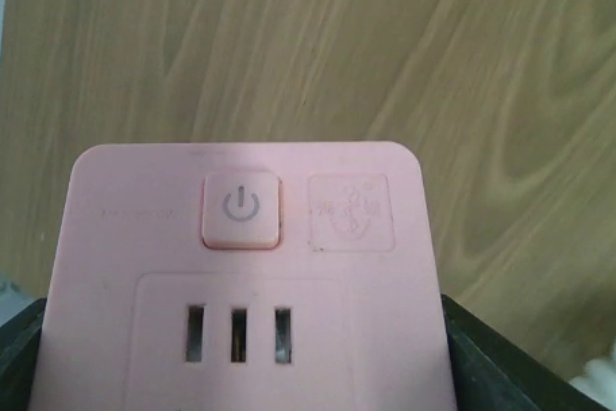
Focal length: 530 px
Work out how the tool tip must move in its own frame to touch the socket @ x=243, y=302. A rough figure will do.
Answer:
The fingertips need to go 0 cm left, 2 cm up and 1 cm back.
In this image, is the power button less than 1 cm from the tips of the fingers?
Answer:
no
